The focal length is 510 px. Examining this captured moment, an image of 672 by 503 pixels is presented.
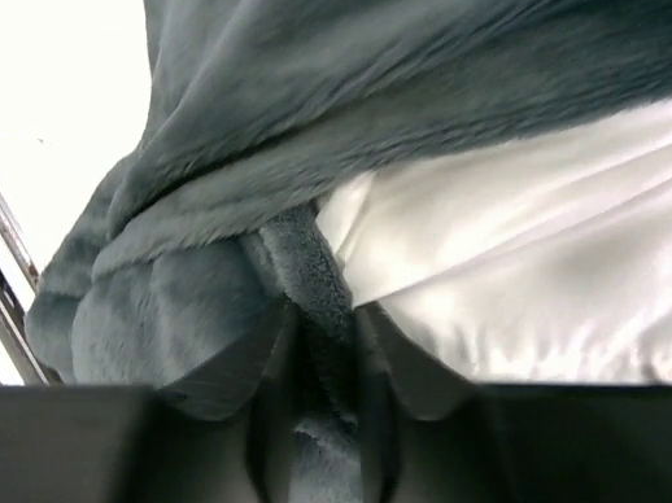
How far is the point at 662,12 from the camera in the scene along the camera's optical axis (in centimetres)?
10.0

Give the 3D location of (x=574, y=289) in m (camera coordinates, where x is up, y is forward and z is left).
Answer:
(-0.010, 0.135, -0.062)

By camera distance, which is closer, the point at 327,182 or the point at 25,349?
the point at 327,182

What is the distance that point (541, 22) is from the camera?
0.105 meters

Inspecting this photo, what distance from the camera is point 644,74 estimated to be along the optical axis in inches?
4.04

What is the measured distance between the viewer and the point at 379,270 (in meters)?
0.132

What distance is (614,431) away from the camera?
32 mm

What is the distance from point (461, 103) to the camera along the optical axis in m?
0.111

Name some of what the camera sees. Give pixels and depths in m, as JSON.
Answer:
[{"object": "pillowcase", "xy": [498, 246], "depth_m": 0.132}, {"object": "pillow", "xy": [563, 272], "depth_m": 0.135}]

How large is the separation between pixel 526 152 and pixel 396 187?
0.108 ft

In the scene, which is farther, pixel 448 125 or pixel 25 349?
pixel 25 349

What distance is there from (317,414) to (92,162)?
233 mm

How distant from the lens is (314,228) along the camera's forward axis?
127 millimetres

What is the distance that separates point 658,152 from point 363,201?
7.4 cm

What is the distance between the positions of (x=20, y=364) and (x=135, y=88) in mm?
172

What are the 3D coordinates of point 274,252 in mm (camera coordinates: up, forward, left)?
(0, 125, 15)

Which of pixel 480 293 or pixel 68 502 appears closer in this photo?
pixel 68 502

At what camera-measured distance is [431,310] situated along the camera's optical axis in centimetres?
13.6
